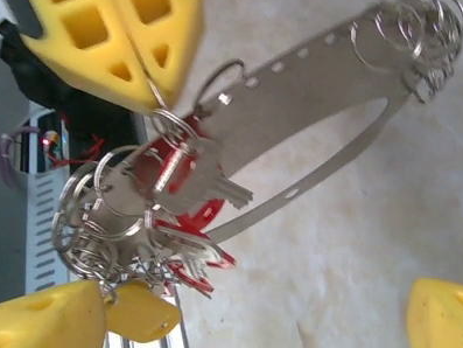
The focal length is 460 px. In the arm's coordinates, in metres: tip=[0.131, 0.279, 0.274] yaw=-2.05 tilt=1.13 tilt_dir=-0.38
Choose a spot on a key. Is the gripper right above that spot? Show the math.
Key: at (204, 182)
Going straight down, the gripper lands: below the image
Offset right in the image ≈ -0.024 m
Offset up in the image ≈ 0.050 m
Image right, in the arm's axes = (cos(yaw), sin(yaw)) = (cos(-2.05), sin(-2.05)) = (-0.461, -0.887)
Image up, in the arm's axes = (-sin(yaw), cos(yaw)) = (0.887, -0.461)
Move = offset right * image right + offset up * image up = -0.024 * (-0.461, -0.887) + 0.050 * (0.887, -0.461) = (0.055, -0.002) m
Goal = tip + move = (0.131, 0.279) + (0.055, -0.002) = (0.186, 0.277) m
Length of the move = sqrt(0.055^2 + (-0.002)^2) = 0.055 m
Lined up (within 0.02 m)? 0.055 >= 0.02, so no
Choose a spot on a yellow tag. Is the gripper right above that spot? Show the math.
Yellow tag: at (140, 317)
Going straight down, the gripper lands: below the image
Offset right in the image ≈ -0.065 m
Offset up in the image ≈ 0.025 m
Image right, in the arm's axes = (cos(yaw), sin(yaw)) = (cos(-2.05), sin(-2.05)) = (-0.461, -0.887)
Image up, in the arm's axes = (-sin(yaw), cos(yaw)) = (0.887, -0.461)
Move = offset right * image right + offset up * image up = -0.065 * (-0.461, -0.887) + 0.025 * (0.887, -0.461) = (0.052, 0.046) m
Goal = tip + move = (0.131, 0.279) + (0.052, 0.046) = (0.183, 0.325) m
Length of the move = sqrt(0.052^2 + 0.046^2) = 0.069 m
Lined up (within 0.02 m)? 0.069 >= 0.02, so no
